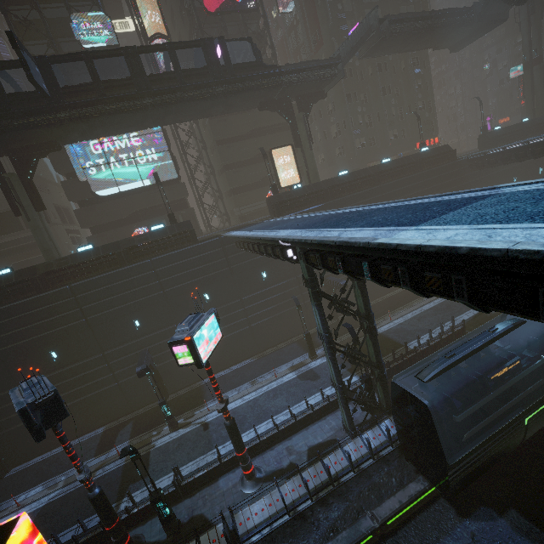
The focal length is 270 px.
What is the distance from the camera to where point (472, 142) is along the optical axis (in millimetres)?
65562

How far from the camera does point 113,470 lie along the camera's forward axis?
1789 centimetres

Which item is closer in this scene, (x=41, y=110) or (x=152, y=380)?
(x=41, y=110)

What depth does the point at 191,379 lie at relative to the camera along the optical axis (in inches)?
982

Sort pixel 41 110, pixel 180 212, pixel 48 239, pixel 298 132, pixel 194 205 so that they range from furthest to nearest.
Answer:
pixel 194 205, pixel 180 212, pixel 298 132, pixel 48 239, pixel 41 110

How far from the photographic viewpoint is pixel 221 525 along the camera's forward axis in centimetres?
1210

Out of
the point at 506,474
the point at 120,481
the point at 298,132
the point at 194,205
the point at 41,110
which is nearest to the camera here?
the point at 506,474

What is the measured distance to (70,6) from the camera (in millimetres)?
25578

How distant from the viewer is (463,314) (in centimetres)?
2325

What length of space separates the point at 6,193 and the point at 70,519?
23.3 meters

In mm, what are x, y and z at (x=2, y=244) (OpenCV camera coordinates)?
(-30491, -3131, 30828)

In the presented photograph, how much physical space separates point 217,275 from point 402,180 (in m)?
22.4

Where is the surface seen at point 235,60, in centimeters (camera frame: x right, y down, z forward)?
(-410, -2398, 3088)

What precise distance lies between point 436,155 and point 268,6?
3823cm

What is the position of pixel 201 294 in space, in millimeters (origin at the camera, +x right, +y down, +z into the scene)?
(-6248, 2007, 24234)

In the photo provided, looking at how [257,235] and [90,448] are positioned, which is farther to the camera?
[90,448]

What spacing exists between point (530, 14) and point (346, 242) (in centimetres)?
5765

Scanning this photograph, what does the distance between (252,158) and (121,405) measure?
102ft

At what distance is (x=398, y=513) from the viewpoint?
1165 cm

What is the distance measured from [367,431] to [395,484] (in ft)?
7.90

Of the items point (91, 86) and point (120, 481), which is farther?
point (91, 86)

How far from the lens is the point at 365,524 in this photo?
11.5m

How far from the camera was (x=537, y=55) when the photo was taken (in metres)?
38.7
